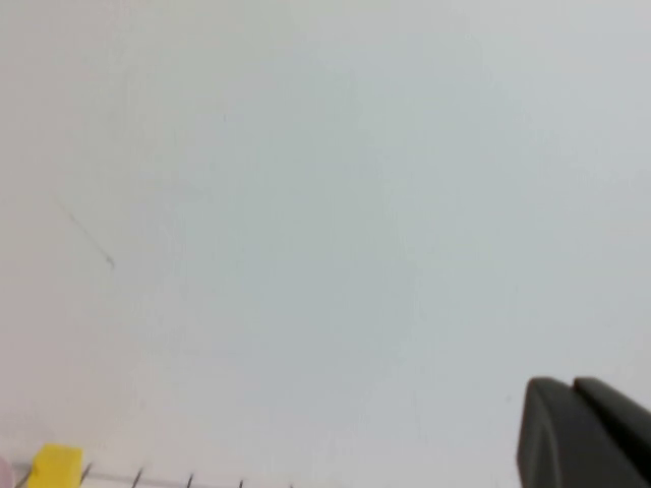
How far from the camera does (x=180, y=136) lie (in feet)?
1.755

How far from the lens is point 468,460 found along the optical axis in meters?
0.636

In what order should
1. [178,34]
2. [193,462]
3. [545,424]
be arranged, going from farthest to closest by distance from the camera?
[193,462], [178,34], [545,424]

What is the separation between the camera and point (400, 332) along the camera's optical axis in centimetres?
59.3

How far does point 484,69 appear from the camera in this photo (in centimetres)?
52.8

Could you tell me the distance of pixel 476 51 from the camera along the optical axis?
1.717ft

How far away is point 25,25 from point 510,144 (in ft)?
1.375

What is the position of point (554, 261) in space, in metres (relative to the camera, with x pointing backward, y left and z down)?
(-0.582, -0.223, 0.010)

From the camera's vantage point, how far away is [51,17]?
1.645 feet

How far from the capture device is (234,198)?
0.552 metres

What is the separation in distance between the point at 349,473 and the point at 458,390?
0.139 meters

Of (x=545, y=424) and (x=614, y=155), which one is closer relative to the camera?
(x=545, y=424)

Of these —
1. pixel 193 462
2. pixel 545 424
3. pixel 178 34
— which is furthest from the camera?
pixel 193 462

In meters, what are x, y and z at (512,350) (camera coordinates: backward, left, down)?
(-0.604, -0.190, 0.097)

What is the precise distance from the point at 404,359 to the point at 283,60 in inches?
11.86

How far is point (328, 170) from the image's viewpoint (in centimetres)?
55.0

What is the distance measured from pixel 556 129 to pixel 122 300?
0.420m

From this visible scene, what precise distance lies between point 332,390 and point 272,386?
5.9 cm

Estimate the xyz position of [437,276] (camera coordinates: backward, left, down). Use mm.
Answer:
(-580, -114, 24)

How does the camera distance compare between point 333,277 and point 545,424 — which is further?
point 333,277

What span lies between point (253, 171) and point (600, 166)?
1.026 ft

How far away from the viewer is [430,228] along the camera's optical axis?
56.7 cm
